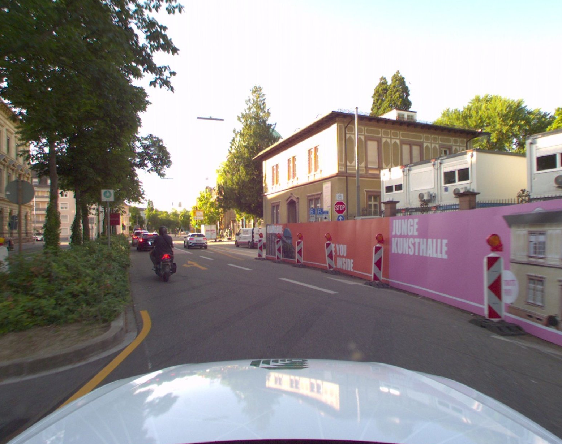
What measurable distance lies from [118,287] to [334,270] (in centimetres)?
851

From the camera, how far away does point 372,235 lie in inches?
433

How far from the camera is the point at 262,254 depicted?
2362cm

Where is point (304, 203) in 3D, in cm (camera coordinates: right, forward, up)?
(203, 3239, 168)

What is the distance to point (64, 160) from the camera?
15164mm

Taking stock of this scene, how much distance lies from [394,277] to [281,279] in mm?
3291

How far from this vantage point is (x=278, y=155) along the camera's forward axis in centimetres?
3784

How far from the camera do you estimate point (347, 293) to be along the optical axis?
8.60 m

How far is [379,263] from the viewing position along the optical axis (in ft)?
33.9

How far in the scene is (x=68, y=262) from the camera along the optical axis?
6559 millimetres

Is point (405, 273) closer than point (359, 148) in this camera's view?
Yes

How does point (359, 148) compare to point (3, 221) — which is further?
point (3, 221)

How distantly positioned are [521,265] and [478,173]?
48.0 ft

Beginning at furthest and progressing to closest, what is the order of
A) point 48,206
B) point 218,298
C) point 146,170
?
1. point 146,170
2. point 48,206
3. point 218,298

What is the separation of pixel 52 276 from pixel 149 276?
17.8 ft

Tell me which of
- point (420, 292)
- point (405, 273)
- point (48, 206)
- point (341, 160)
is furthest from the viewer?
point (341, 160)

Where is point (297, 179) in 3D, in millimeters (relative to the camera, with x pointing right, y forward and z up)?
(1528, 33542, 4024)

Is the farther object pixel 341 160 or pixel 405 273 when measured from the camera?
pixel 341 160

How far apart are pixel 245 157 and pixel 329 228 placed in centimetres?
3066

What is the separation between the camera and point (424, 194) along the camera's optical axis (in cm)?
2101

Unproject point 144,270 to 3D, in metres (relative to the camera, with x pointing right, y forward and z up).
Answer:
(-5.26, 13.28, -1.83)

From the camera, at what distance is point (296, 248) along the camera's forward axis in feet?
51.3

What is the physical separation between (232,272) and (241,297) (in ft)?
16.9
